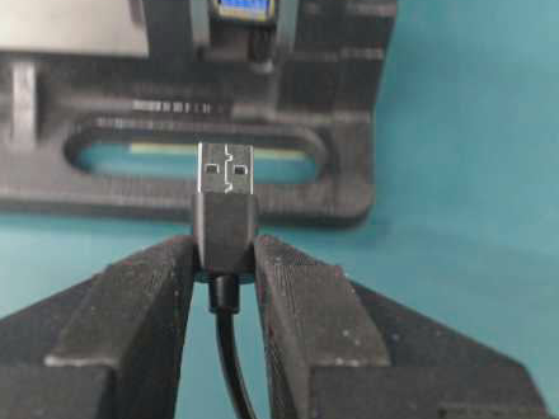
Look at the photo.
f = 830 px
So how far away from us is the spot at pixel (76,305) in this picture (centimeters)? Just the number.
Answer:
10.6
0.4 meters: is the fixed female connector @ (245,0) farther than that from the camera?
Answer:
Nope
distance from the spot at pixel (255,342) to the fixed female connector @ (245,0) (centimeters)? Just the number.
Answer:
8.6
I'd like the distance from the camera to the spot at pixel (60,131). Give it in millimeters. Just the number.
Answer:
233
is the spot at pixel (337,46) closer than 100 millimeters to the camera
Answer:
Nope
